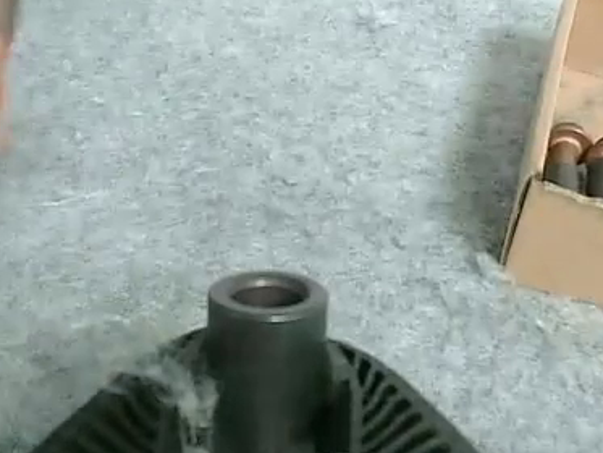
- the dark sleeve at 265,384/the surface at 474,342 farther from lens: surface at 474,342
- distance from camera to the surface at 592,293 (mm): 262
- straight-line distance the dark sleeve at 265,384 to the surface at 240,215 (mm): 182
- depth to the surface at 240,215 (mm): 288
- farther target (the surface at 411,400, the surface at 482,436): surface at 482,436
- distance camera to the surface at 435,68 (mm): 383
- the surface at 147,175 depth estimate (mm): 304
